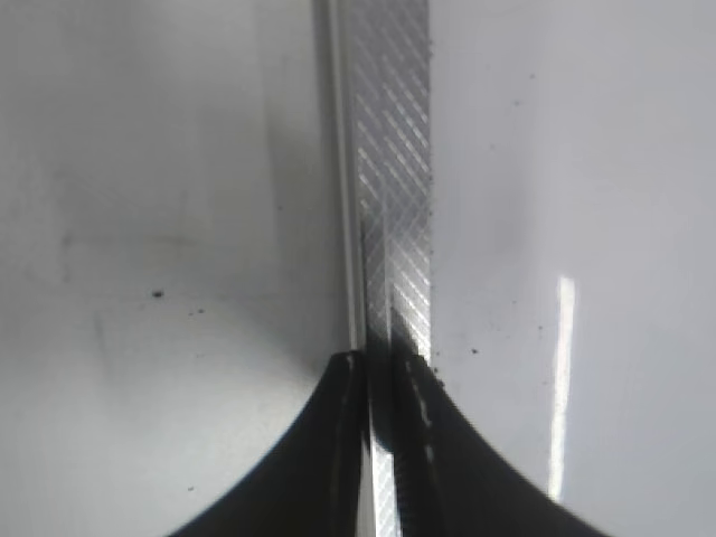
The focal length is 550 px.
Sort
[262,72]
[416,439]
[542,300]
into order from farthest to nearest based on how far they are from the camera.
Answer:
[542,300] > [262,72] > [416,439]

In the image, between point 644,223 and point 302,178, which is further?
point 644,223

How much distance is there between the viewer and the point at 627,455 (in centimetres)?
15.3

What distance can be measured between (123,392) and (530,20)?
11.2 cm

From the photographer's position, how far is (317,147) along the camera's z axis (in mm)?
110

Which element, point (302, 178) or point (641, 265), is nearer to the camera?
point (302, 178)

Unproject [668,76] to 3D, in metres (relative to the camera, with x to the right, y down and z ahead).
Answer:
(0.069, -0.039, 0.123)

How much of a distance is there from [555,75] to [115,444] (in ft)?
0.396

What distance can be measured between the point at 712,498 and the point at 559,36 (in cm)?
14.6

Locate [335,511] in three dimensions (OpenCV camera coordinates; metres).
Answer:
(-0.003, 0.031, 0.066)

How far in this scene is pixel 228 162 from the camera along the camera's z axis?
0.107m

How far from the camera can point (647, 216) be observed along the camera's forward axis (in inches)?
5.20

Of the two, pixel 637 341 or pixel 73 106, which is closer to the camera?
pixel 73 106

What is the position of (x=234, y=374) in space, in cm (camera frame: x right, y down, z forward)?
(-2.7, 2.7, 11.9)

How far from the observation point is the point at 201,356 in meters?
0.116

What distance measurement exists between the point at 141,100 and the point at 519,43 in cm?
7.4

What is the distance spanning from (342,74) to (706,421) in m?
0.140

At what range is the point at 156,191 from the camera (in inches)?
4.13

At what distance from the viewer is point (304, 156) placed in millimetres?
110

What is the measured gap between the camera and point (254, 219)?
0.364 feet

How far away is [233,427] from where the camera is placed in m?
0.123

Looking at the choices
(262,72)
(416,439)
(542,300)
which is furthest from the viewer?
(542,300)

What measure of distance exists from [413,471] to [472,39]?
81 mm
